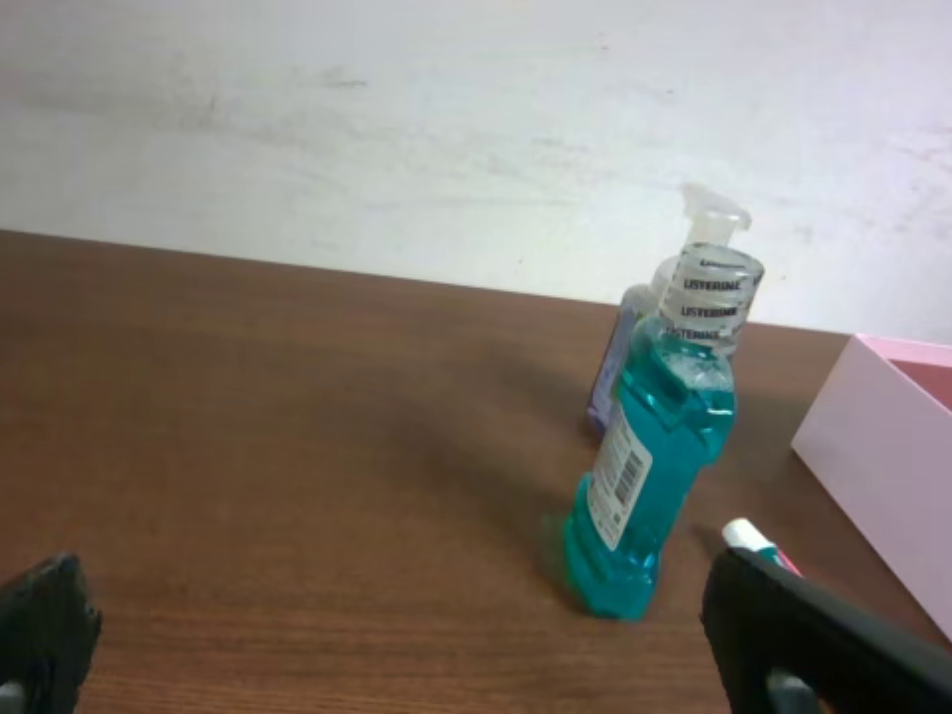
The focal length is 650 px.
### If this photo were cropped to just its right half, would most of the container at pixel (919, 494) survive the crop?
yes

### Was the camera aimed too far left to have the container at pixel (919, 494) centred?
yes

